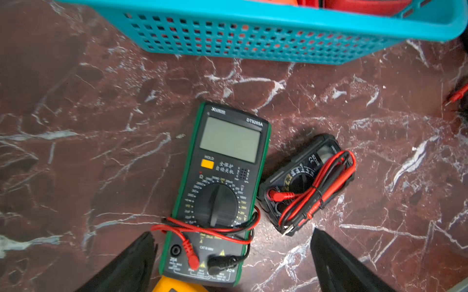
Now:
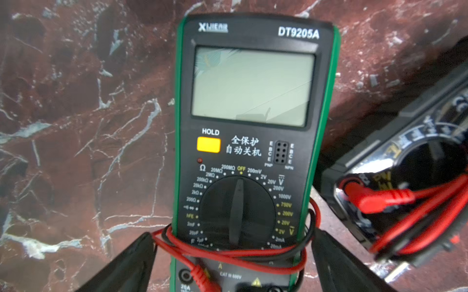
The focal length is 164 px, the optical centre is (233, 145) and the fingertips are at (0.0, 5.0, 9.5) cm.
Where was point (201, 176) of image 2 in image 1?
[199, 181]
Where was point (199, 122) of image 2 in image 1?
[203, 151]
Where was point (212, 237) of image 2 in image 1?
[199, 220]
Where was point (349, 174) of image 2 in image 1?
[271, 185]
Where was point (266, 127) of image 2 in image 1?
[237, 160]
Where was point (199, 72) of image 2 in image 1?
[206, 127]
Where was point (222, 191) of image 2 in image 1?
[210, 191]
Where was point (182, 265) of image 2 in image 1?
[175, 240]
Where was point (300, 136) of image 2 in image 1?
[252, 166]
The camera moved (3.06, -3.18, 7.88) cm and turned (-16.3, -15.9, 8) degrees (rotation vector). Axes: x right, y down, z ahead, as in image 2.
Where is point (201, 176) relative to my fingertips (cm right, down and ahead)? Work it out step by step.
In image 1: (199, 181)
Lens distortion: small
With the camera's turn undone = (199, 181) rotated by (16.3, 15.9, -8) degrees = (247, 134)
Shift in x = 247 − 201 = 46 px
Pixels from centre = 247 − 233 = 14 px
Depth = (focal length × move right − pixels from centre × move ahead) ÷ shift = (164 × 3.06 − 14 × 7.88) ÷ 46 = (501.84 − 110.32) ÷ 46 = 391.52 ÷ 46 = 8.5 cm
Right of the camera = (x − centre x) × depth ÷ focal length = (201 − 233) × 8.5 ÷ 164 = -1.7 cm
Down from the camera = (y − centre y) × depth ÷ focal length = (176 − 145) × 8.5 ÷ 164 = 1.6 cm
From the fingertips = (right, down, depth) − fingertips = (-1.7, 1.6, 8.5) − (0.0, 5.0, 9.5) = (-1.7, -3.4, -1.0) cm
Would closing now pinch that exact spot? no
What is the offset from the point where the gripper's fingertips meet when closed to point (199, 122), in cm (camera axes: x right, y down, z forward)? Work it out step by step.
In image 1: (203, 151)
Lens distortion: small
With the camera's turn undone = (203, 151) rotated by (16.3, 15.9, -8) degrees = (247, 105)
Shift in x = 247 − 199 = 48 px
Pixels from centre = 247 − 233 = 14 px
Depth = (focal length × move right − pixels from centre × move ahead) ÷ shift = (164 × 3.06 − 14 × 7.88) ÷ 48 = (501.84 − 110.32) ÷ 48 = 391.52 ÷ 48 = 8.2 cm
Right of the camera = (x − centre x) × depth ÷ focal length = (199 − 233) × 8.2 ÷ 164 = -1.7 cm
Down from the camera = (y − centre y) × depth ÷ focal length = (122 − 145) × 8.2 ÷ 164 = -1.1 cm
From the fingertips = (right, down, depth) − fingertips = (-1.7, -1.1, 8.2) − (0.0, 5.0, 9.5) = (-1.7, -6.1, -1.3) cm
Would closing now pinch that exact spot? no
